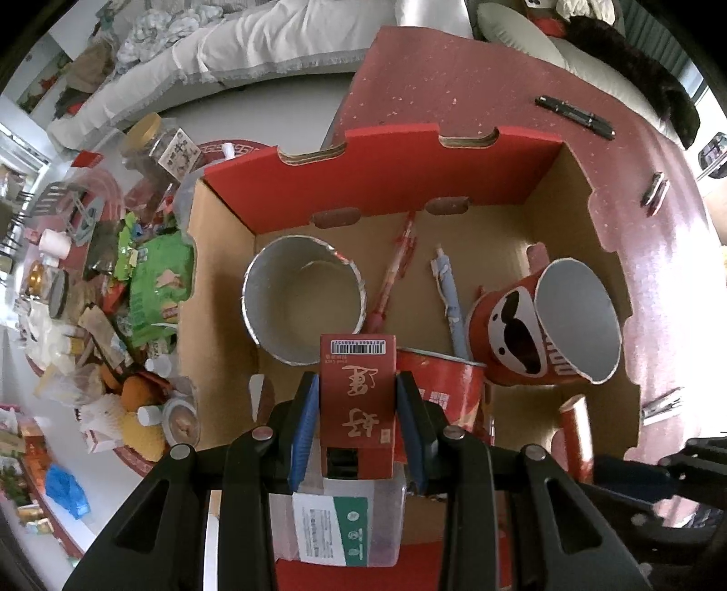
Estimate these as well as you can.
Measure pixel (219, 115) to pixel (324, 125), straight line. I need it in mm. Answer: approximately 592 mm
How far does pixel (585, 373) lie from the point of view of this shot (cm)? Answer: approximately 9.8 cm
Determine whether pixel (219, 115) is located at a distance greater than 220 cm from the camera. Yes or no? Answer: no
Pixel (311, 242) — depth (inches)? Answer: approximately 5.9 in
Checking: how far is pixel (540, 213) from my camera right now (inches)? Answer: approximately 7.2 in
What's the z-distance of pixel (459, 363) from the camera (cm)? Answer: approximately 12.7 cm
